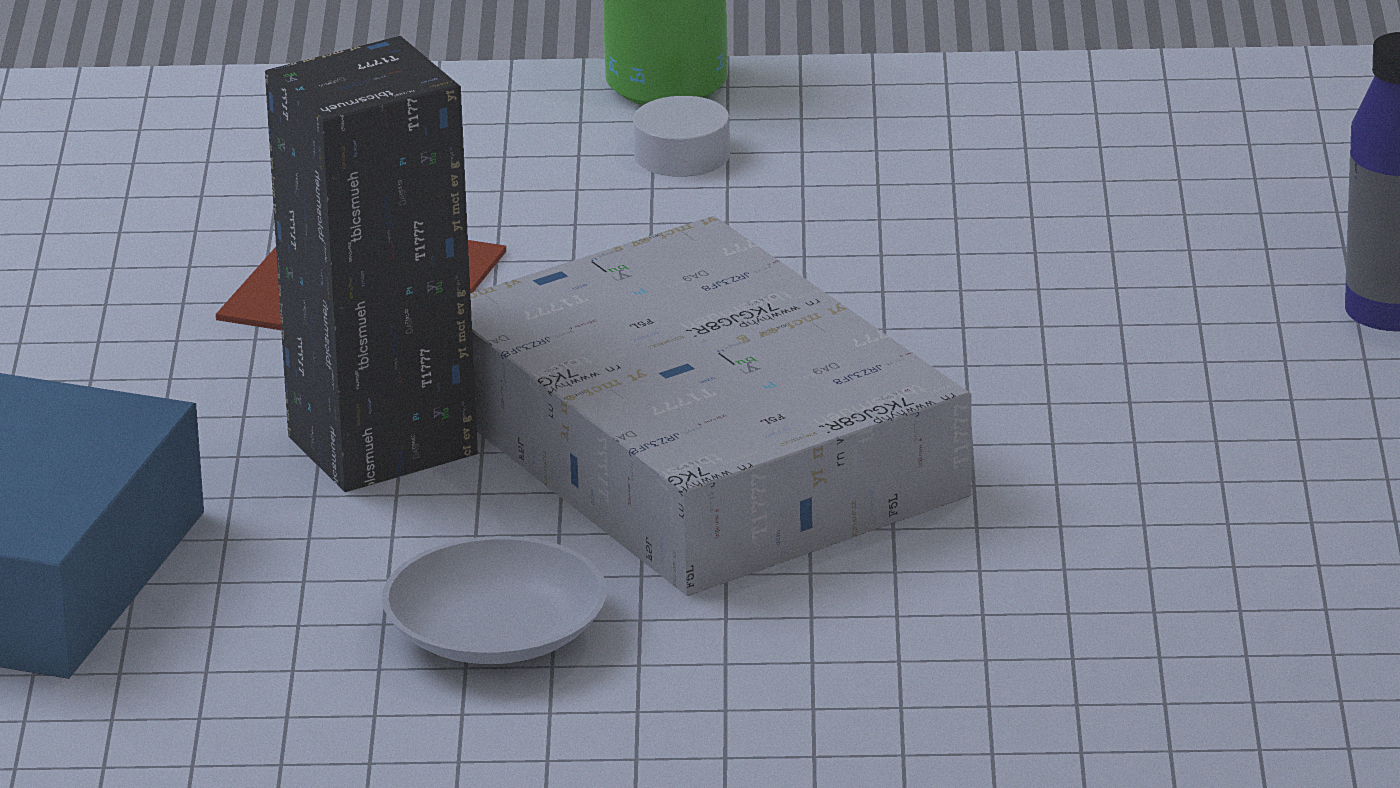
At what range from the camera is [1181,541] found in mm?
2669

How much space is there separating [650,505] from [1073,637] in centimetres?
19.7

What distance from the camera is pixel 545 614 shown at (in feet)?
8.590

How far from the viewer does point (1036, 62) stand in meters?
3.096

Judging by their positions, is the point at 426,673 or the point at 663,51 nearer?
the point at 426,673

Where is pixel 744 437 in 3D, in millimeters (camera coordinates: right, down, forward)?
(20, 19, 2649)

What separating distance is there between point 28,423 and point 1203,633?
20.92 inches

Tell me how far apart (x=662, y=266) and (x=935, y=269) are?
0.170m

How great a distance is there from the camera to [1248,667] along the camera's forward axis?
101.37 inches

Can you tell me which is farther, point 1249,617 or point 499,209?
point 499,209

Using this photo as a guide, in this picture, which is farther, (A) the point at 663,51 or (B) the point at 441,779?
(A) the point at 663,51

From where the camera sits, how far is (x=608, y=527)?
2681 mm

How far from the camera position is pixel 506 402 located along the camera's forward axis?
107.60 inches

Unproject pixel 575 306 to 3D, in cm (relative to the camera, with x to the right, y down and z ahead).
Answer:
(-5.8, -4.0, 276.0)

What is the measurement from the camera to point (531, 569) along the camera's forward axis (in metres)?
2.639

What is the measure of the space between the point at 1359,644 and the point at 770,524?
266mm

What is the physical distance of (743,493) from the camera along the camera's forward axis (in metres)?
2.629
